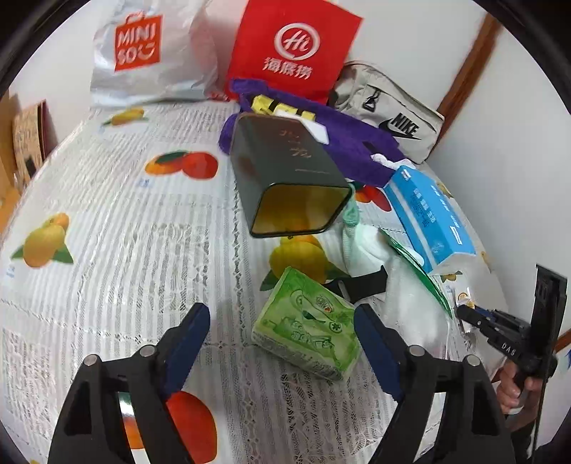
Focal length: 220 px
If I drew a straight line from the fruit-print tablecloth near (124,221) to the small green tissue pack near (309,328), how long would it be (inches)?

6.7 in

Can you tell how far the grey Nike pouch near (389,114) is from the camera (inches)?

15.6 in

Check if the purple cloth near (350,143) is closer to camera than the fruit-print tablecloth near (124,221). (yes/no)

No

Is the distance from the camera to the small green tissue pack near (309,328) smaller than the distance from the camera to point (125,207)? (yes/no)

Yes

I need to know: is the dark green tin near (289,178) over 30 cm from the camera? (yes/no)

No

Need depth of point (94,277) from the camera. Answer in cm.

11.8 cm

